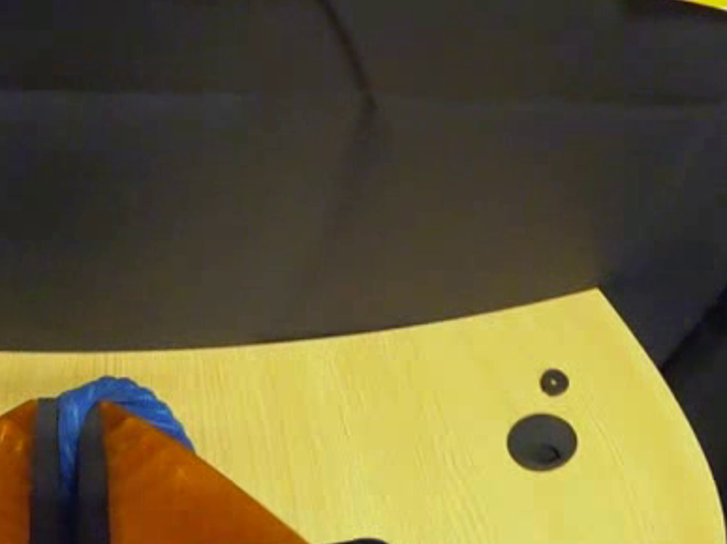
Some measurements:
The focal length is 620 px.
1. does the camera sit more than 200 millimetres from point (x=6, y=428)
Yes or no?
no
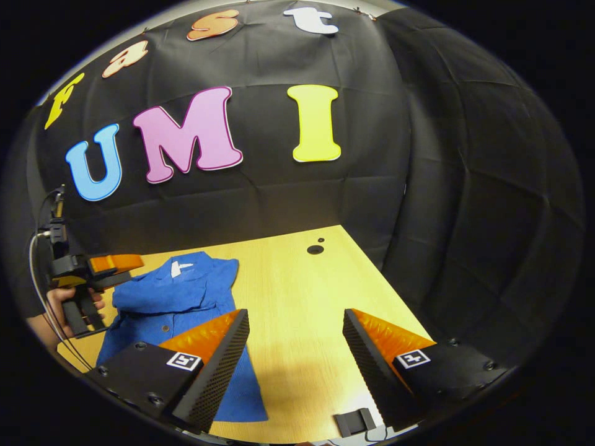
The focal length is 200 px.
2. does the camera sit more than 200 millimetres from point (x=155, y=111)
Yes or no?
yes
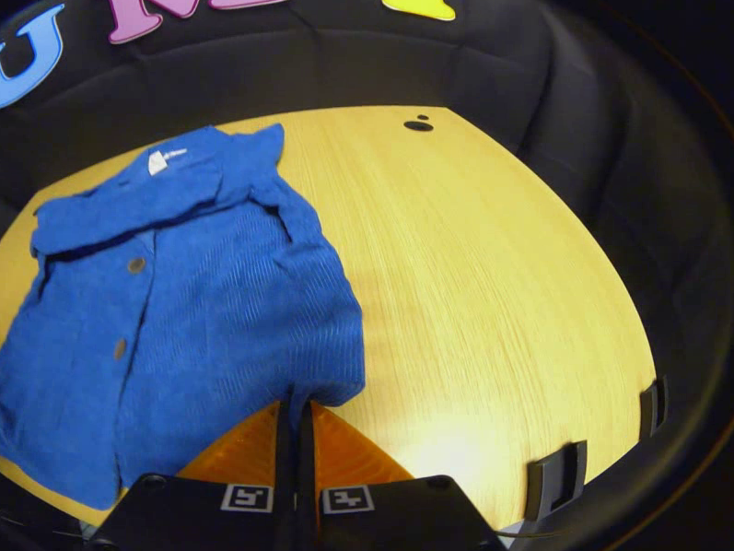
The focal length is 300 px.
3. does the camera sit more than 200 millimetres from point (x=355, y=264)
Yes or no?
yes
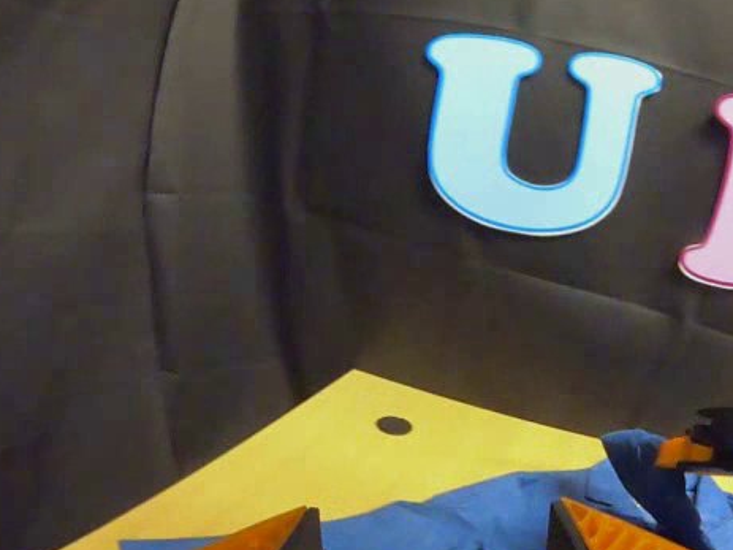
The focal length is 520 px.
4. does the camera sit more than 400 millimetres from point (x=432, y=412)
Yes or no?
yes
